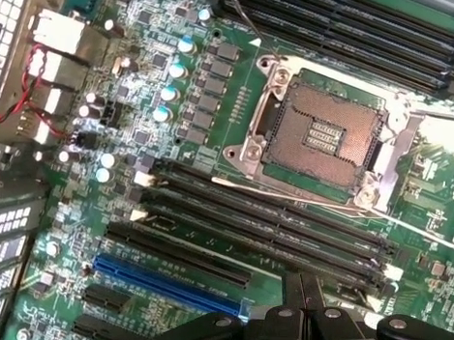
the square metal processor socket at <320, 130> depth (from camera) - 9 inches
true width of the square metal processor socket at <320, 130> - 2 inches
